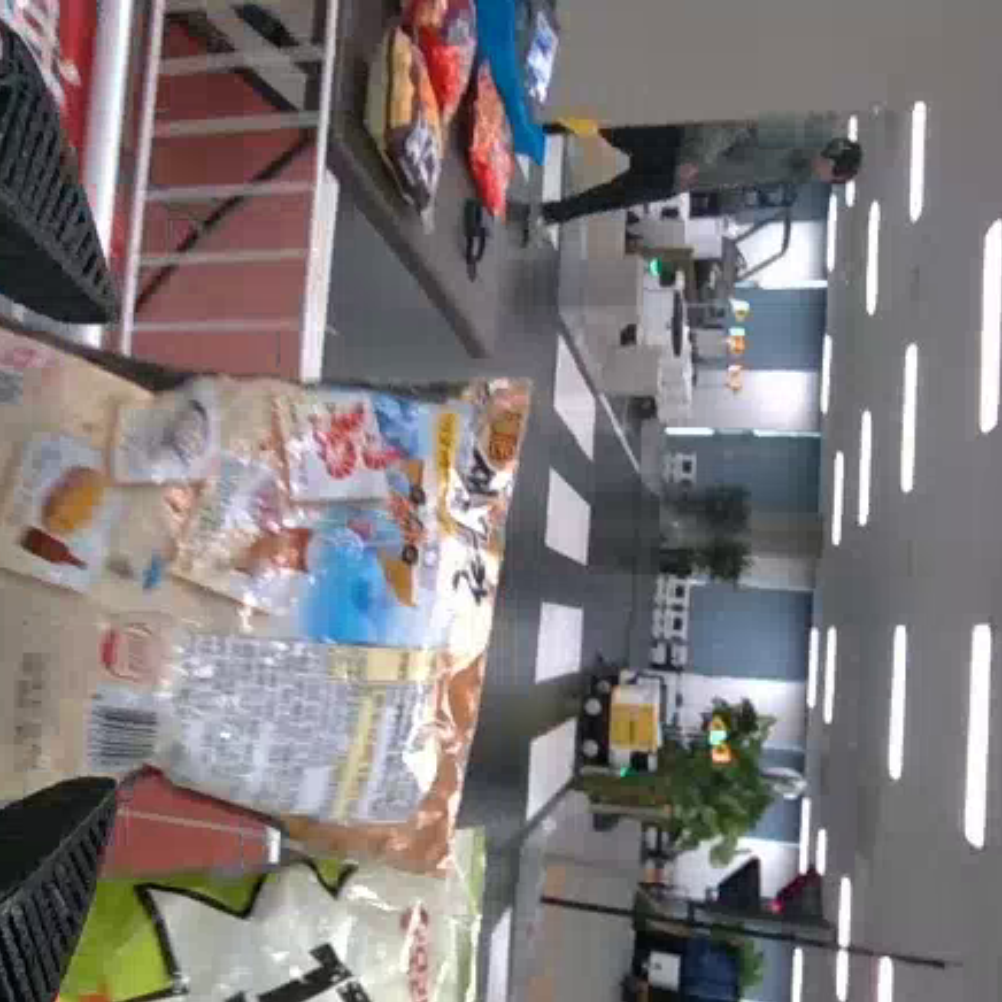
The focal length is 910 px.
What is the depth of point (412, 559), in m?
0.282
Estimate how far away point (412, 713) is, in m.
0.284
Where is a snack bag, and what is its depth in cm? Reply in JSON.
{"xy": [405, 127], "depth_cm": 103.0}
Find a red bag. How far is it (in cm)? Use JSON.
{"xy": [492, 162], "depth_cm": 147.5}
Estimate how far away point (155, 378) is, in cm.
27.9
